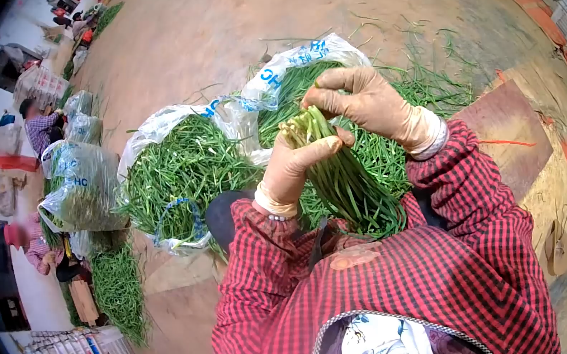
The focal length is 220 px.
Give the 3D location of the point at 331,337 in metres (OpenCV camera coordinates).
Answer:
(0.043, 0.156, 0.168)

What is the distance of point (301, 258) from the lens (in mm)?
454

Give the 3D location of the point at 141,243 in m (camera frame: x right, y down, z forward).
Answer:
(-0.890, 0.399, 1.109)

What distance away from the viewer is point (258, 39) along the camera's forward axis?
1.056m

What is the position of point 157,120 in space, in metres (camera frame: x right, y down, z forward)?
(-0.407, -0.180, 0.606)

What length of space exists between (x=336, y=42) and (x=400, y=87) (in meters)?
0.345

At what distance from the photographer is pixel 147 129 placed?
569 millimetres

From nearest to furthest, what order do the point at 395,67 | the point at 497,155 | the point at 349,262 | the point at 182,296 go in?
the point at 349,262
the point at 497,155
the point at 395,67
the point at 182,296

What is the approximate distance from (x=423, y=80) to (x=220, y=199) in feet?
3.098

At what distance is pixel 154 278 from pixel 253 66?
4.397 ft

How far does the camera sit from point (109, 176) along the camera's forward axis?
1.059 m

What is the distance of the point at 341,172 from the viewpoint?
28.4 cm

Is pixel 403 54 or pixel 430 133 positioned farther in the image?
pixel 403 54

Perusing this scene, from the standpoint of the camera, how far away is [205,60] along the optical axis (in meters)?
1.160

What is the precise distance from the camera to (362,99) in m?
0.207

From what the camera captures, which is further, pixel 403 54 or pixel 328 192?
pixel 403 54

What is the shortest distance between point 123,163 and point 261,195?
0.664m

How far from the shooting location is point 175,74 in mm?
1239

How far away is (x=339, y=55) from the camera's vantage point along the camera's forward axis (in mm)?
715

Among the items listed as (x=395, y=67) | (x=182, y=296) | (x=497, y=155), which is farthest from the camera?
(x=182, y=296)

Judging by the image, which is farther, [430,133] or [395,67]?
[395,67]

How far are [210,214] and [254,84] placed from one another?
485mm

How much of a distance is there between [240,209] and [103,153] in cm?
143.6
